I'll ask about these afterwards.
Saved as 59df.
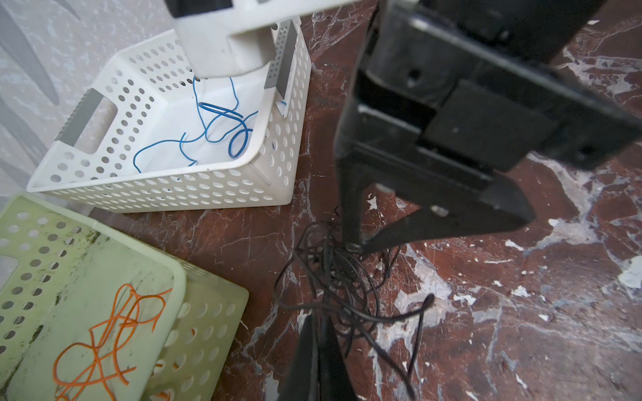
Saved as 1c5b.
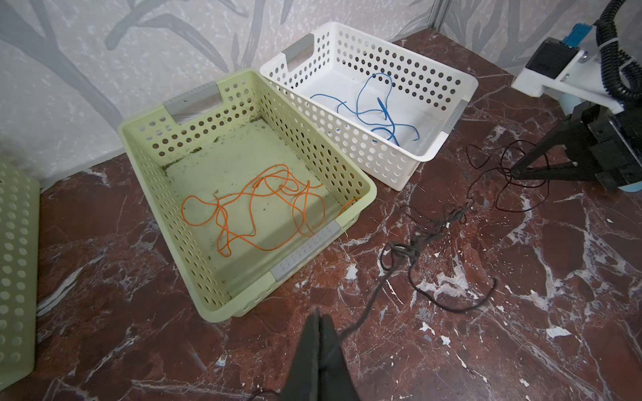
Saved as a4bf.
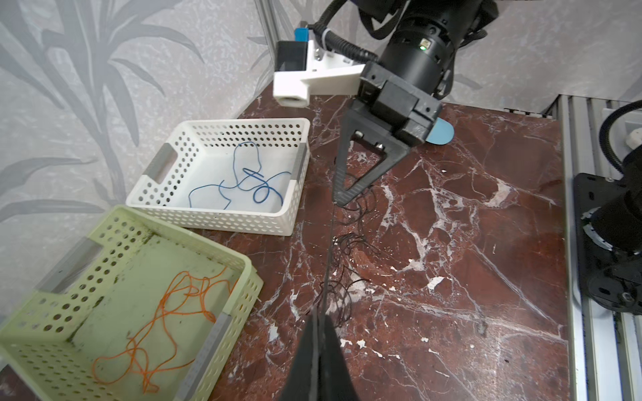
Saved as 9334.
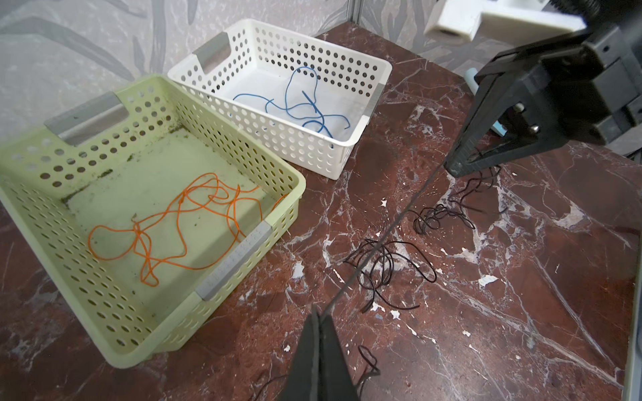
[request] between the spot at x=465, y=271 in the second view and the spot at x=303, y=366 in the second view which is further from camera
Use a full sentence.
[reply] Between the spot at x=465, y=271 in the second view and the spot at x=303, y=366 in the second view, the greater distance from the camera belongs to the spot at x=465, y=271 in the second view.
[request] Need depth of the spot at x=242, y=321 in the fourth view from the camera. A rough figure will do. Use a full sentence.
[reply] The camera sees the spot at x=242, y=321 in the fourth view at a depth of 251 millimeters.
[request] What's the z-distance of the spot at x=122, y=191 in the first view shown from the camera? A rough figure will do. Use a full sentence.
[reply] Seen from the camera, the spot at x=122, y=191 in the first view shown lies at a depth of 218 millimeters.
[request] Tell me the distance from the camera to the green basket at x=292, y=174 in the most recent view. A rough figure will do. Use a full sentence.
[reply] Measured from the camera, the green basket at x=292, y=174 in the most recent view is 257 millimeters away.
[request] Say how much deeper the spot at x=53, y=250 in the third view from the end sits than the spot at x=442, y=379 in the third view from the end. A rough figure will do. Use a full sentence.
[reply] Relative to the spot at x=442, y=379 in the third view from the end, the spot at x=53, y=250 in the third view from the end is further back by 64 millimeters.
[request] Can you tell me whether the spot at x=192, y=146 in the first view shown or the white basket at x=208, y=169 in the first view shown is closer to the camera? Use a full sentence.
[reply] Comparing the spot at x=192, y=146 in the first view shown with the white basket at x=208, y=169 in the first view shown, the nearer to the camera is the white basket at x=208, y=169 in the first view shown.
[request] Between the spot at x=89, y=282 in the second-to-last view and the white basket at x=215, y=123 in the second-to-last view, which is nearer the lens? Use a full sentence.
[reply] Between the white basket at x=215, y=123 in the second-to-last view and the spot at x=89, y=282 in the second-to-last view, the one more in the foreground is the spot at x=89, y=282 in the second-to-last view.
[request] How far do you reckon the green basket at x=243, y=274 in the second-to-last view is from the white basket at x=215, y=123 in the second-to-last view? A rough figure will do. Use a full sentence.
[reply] The straight-line distance between the green basket at x=243, y=274 in the second-to-last view and the white basket at x=215, y=123 in the second-to-last view is 333 millimeters.
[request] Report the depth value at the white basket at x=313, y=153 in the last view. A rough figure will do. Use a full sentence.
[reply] From the lens, the white basket at x=313, y=153 in the last view is about 321 millimeters away.
